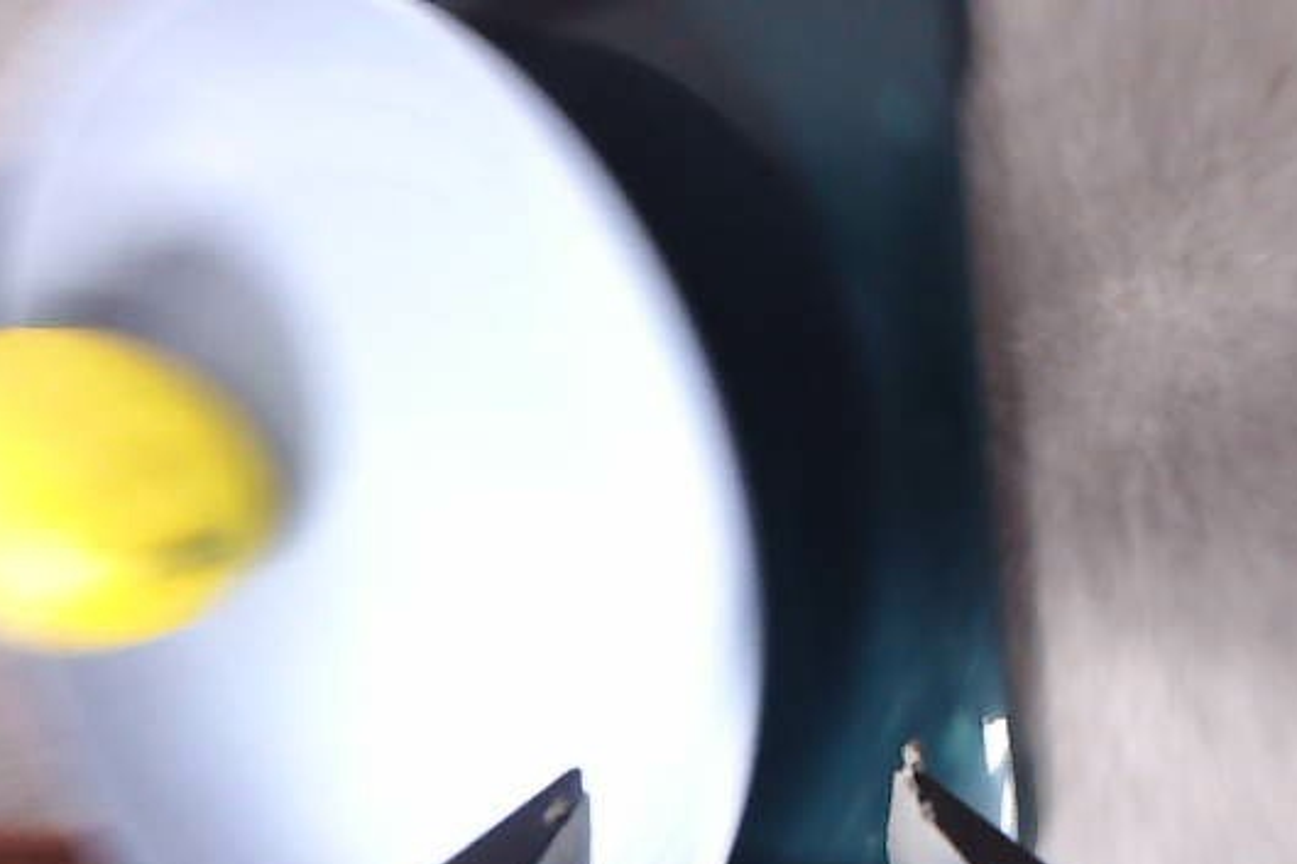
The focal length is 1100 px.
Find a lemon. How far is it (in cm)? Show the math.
Location: (113, 488)
Edge pixels: (110, 332), (113, 643)
Span in the image = √((113 - 110)² + (643 - 332)²) = 311 px
Physical span ≈ 5.6 cm
Depth = focal length × physical span / span in the image = 1100 × 5.6 / 311 = 19.8 cm
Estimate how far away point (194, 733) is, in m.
0.25
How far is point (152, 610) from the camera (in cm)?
19.9
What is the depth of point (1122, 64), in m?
0.13
